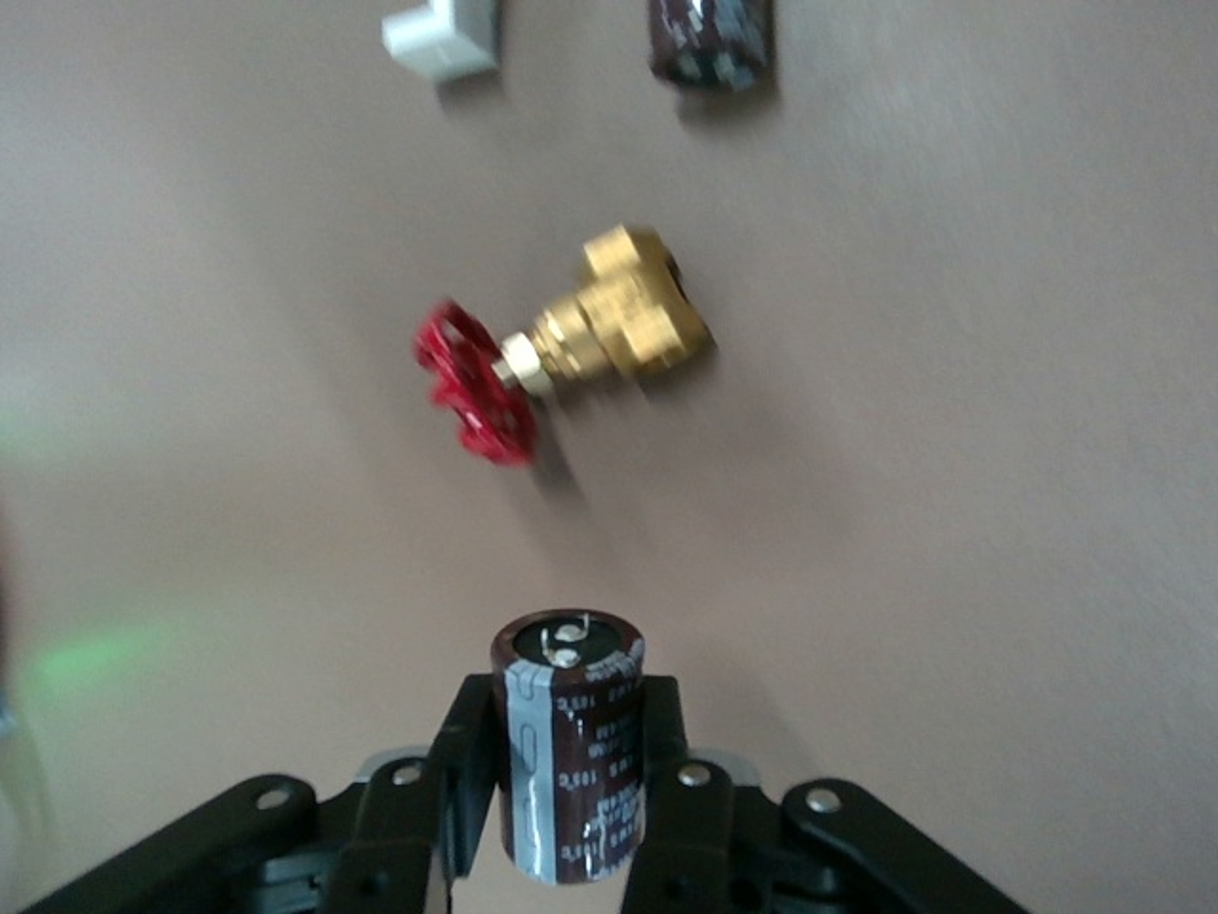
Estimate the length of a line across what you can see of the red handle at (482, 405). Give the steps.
True size ≈ 4.8 cm
Edge pixels: (432, 314), (515, 464)
Size in pixels = sqrt((515 - 432)^2 + (464 - 314)^2) = 171 px
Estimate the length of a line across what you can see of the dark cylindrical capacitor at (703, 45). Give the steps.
True size ≈ 3.0 cm
Edge pixels: (651, 45), (767, 45)
Size in pixels = 767 - 651 = 116 px
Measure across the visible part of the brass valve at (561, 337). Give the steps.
True size ≈ 5.8 cm
Edge pixels: (495, 370), (678, 280)
Size in pixels = sqrt((678 - 495)^2 + (370 - 280)^2) = 204 px
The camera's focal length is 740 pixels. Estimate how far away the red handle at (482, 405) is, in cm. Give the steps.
Depth = focal length * true size / size in pixels = 740 * 4.8 / 171 = 20.8 cm
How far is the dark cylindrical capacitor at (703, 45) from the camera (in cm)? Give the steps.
Depth = focal length * true size / size in pixels = 740 * 3.0 / 116 = 19.1 cm
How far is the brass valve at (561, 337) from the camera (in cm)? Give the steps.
Depth = focal length * true size / size in pixels = 740 * 5.8 / 204 = 21.0 cm
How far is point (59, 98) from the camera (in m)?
0.33
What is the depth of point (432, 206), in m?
0.25
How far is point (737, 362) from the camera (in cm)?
21.2
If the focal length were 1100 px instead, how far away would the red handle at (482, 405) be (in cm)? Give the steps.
Depth = focal length * true size / size in pixels = 1100 * 4.8 / 171 = 30.9 cm
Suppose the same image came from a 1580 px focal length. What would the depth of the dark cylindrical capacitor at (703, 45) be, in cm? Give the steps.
Depth = focal length * true size / size in pixels = 1580 * 3.0 / 116 = 40.9 cm
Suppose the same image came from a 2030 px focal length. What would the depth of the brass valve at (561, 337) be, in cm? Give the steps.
Depth = focal length * true size / size in pixels = 2030 * 5.8 / 204 = 57.7 cm
